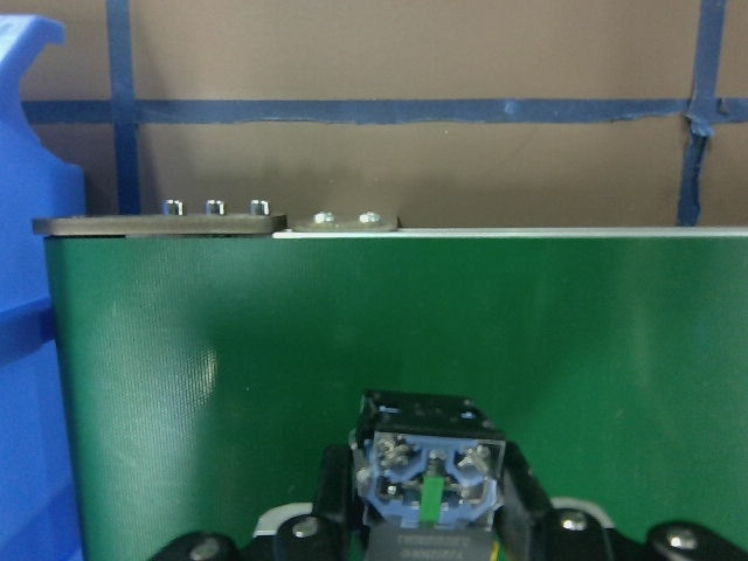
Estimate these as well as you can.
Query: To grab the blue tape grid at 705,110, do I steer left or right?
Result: right
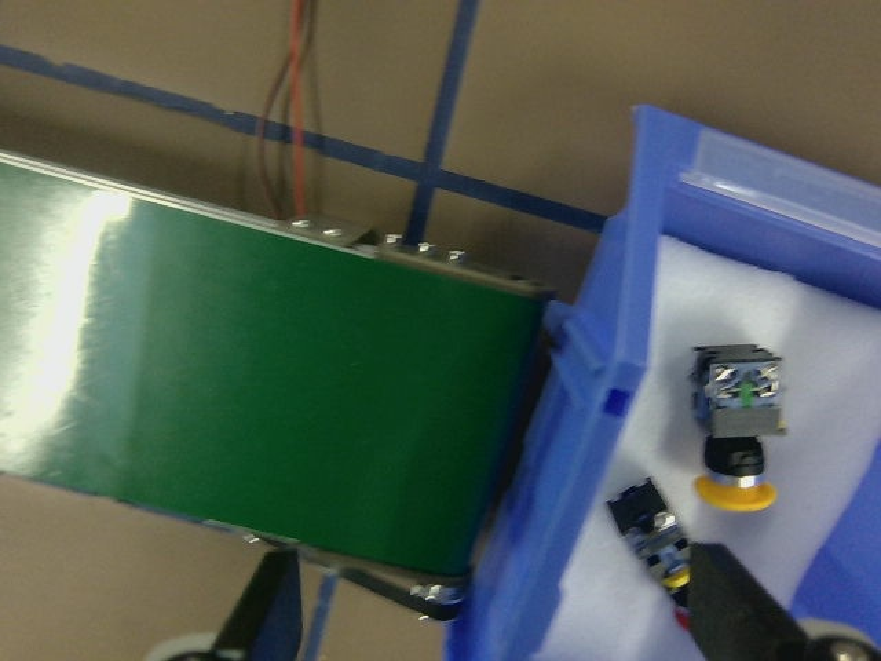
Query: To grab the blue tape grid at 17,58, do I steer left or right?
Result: left
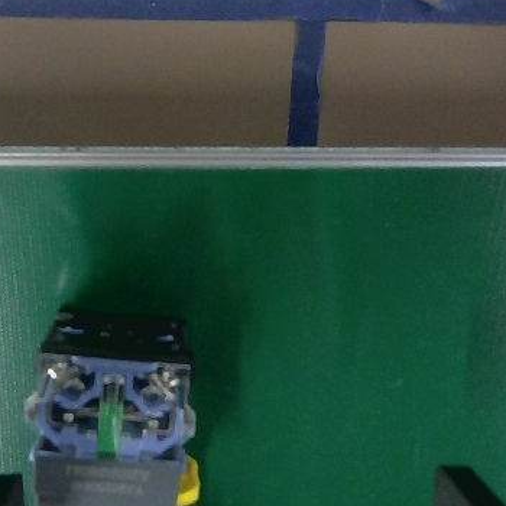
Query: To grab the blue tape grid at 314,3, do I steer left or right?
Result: right
